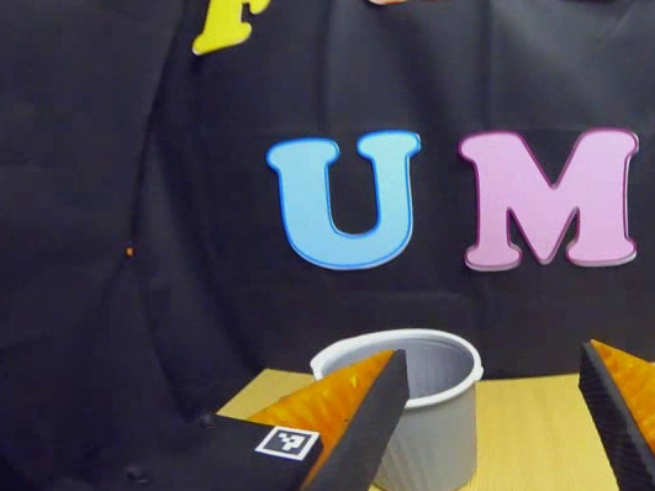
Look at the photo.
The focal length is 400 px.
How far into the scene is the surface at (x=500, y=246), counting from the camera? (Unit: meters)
0.46 m
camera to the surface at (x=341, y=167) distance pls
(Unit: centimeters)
51 cm
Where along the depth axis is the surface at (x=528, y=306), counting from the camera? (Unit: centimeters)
47 cm
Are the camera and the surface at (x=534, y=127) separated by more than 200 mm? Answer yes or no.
yes
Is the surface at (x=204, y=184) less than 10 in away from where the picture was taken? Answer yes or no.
no
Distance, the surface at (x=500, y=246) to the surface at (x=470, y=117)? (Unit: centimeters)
19 cm
